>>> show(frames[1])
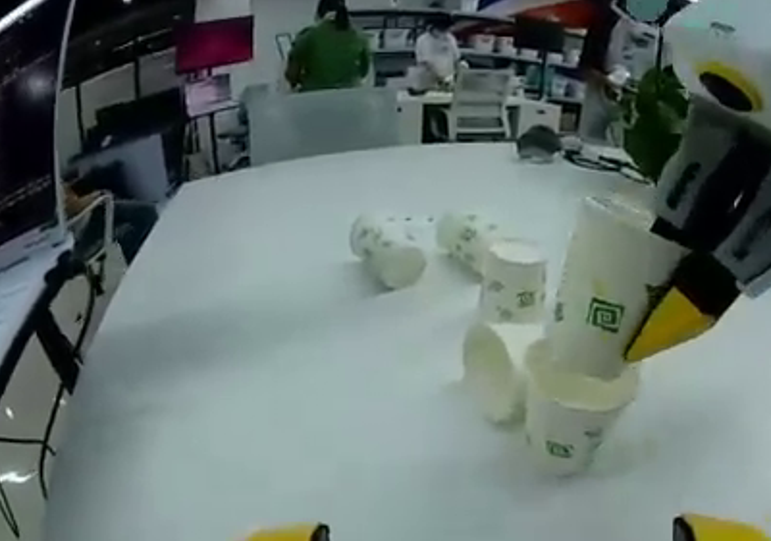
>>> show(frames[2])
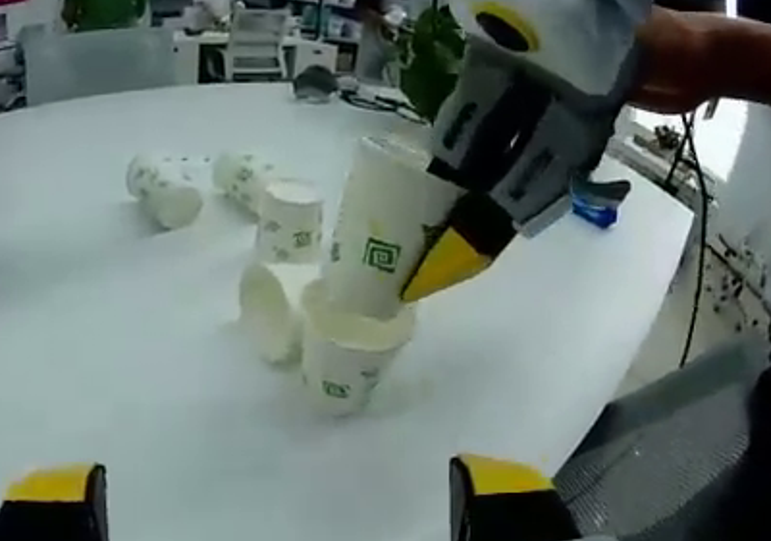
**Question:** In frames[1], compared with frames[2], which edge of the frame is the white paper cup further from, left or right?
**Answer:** left

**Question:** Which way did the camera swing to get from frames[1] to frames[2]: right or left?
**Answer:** right

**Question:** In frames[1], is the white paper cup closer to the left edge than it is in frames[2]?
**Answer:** no

